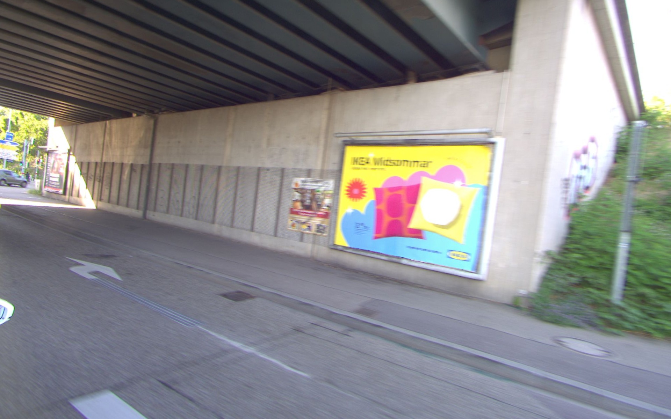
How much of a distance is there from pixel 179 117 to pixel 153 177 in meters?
2.88

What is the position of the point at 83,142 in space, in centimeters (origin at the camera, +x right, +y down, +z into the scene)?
(-1469, -426, 1998)

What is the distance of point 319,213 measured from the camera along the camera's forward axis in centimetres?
946

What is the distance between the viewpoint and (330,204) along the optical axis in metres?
9.29

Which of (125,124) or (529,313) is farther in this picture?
(125,124)

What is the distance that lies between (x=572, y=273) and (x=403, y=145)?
13.8ft

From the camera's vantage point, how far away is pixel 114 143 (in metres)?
17.5

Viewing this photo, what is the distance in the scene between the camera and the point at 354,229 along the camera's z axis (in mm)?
8669

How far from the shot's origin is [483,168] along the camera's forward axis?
22.7ft

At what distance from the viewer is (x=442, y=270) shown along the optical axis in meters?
7.25

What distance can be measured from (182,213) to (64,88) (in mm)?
7532

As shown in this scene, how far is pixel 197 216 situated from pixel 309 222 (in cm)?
551

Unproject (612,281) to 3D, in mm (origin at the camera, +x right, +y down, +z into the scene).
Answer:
(5220, 1144, 6524)

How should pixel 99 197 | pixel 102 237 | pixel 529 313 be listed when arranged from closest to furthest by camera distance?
pixel 529 313, pixel 102 237, pixel 99 197

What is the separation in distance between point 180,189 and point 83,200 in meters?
10.00

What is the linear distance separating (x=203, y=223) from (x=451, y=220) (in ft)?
29.7

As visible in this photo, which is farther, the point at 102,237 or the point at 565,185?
the point at 102,237

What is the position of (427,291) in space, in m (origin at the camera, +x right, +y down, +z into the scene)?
(1.88, 1.44, 7.14)

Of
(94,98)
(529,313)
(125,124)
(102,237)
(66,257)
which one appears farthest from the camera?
(125,124)

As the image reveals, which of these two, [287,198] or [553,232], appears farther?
[287,198]

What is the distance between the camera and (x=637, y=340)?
5.34m

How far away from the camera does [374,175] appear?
840cm

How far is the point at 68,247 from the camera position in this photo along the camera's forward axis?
27.6 feet
